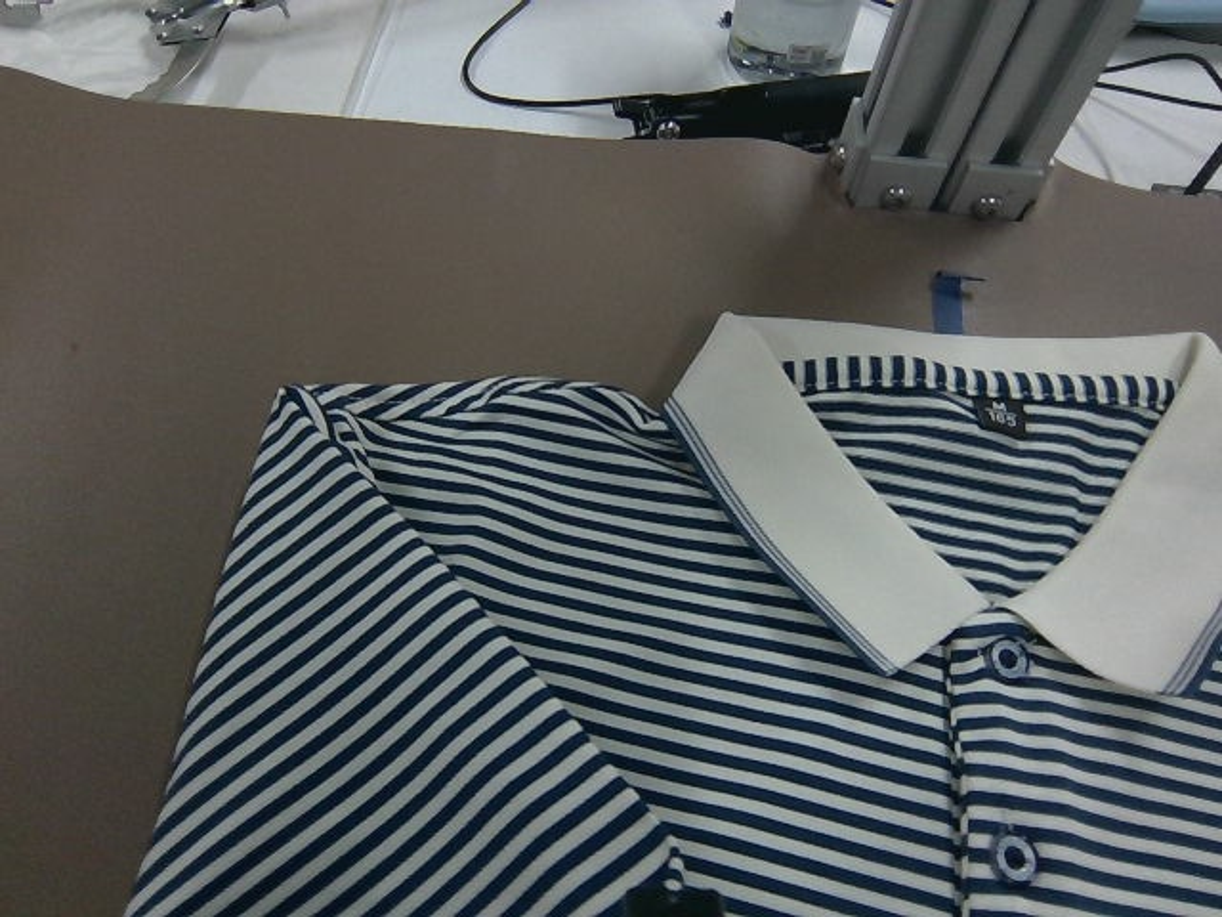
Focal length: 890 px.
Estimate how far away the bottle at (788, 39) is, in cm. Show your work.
Physical size ~ 6.9 cm
Endpoints: (730, 39), (848, 39)
Size in pixels = 848 - 730 = 118 px
Depth = focal length * physical size / size in pixels = 890 * 6.9 / 118 = 52.0 cm
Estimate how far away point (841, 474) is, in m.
0.250
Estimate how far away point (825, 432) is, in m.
0.255
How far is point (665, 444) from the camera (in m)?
0.258
